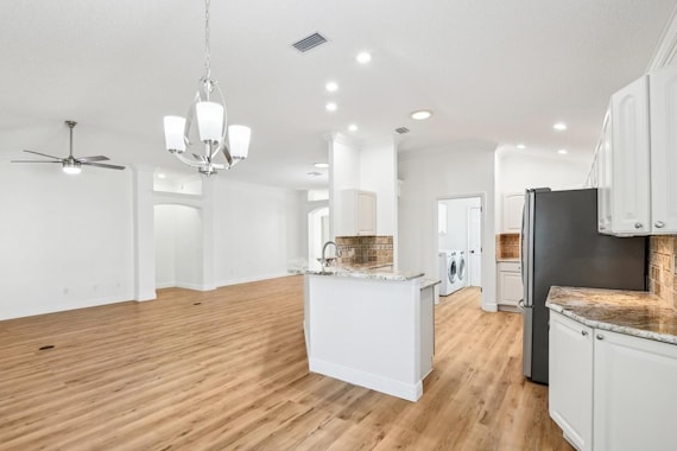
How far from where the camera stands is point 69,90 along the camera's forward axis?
3.30 m

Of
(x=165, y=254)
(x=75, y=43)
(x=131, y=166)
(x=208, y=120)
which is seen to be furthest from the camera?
(x=165, y=254)

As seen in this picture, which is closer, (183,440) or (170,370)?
(183,440)

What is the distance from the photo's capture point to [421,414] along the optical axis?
2.52 m

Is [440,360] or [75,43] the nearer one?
[75,43]

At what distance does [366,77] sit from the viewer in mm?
3109

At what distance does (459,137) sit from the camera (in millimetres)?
5109

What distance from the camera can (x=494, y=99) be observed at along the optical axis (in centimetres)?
349

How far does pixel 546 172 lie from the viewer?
19.6 feet

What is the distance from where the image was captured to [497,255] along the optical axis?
5.79 m

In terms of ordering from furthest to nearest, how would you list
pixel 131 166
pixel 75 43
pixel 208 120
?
pixel 131 166, pixel 75 43, pixel 208 120

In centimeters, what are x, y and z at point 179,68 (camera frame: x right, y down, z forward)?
(-138, -136, 289)

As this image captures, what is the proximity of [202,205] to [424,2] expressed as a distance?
292 inches

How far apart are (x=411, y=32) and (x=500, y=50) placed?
2.38 ft

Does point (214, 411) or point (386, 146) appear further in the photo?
point (386, 146)

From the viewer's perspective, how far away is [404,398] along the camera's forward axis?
2750mm

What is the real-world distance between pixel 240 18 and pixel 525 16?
182 cm

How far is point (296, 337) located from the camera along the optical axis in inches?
174

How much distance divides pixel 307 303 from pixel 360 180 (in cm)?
254

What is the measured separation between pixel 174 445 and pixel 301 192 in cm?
960

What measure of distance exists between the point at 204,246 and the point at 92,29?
6460mm

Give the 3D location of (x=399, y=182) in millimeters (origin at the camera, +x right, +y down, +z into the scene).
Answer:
(1171, -824, 6413)

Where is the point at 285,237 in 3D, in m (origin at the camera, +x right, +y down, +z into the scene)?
(-1.75, 0.42, 10.89)
